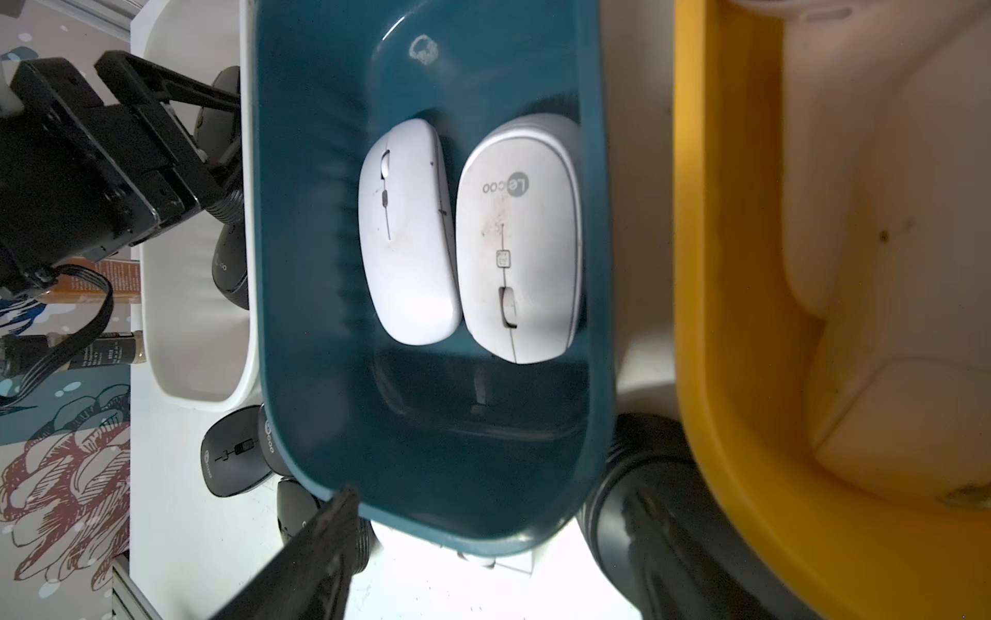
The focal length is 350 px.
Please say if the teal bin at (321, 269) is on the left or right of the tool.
Left
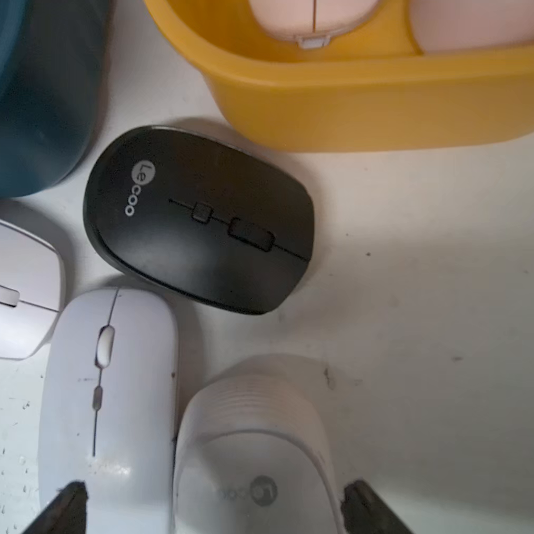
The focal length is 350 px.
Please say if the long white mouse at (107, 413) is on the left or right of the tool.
Left
